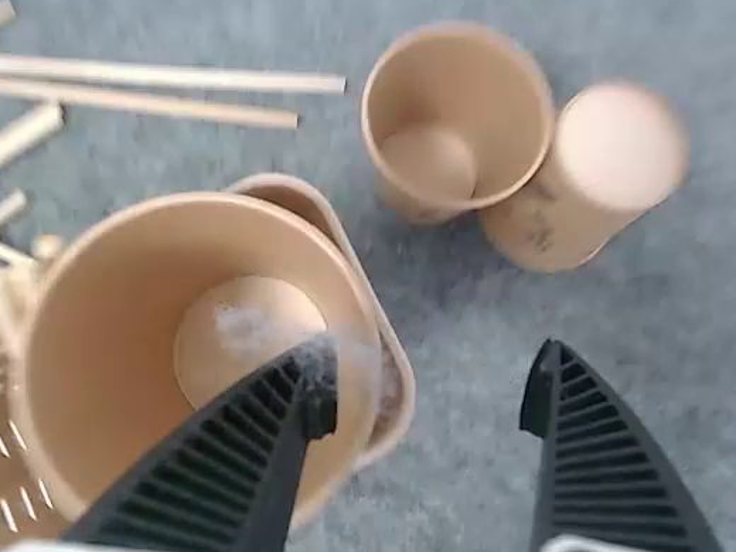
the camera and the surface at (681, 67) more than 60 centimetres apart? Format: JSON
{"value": false}
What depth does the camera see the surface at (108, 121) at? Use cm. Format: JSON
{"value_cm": 32.7}
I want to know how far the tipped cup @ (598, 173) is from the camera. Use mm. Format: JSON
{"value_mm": 255}
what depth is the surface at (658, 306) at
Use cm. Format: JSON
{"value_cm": 32.0}
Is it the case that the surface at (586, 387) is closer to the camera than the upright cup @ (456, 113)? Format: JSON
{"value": true}
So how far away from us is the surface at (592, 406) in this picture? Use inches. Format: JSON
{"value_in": 4.3}
